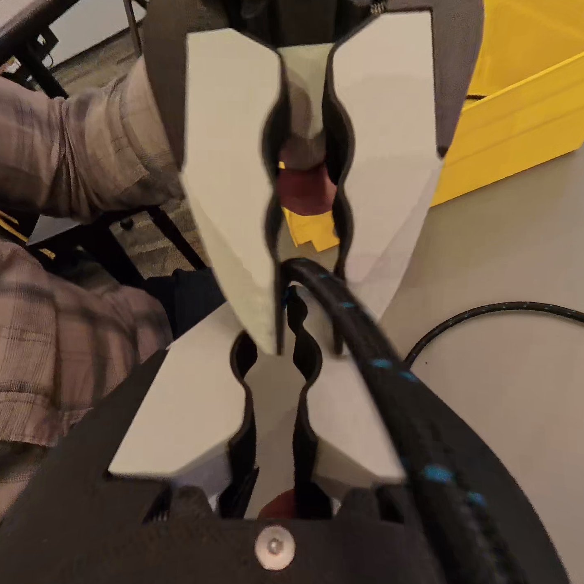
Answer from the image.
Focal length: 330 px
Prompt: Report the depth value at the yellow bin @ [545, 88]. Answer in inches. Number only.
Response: 10.9

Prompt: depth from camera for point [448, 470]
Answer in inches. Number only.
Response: 2.2

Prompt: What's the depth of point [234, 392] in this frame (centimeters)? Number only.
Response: 7.9

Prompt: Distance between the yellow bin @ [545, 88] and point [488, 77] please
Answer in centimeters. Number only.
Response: 19.5

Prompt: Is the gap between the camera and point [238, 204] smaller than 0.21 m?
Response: Yes.

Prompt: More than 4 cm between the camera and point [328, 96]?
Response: Yes.

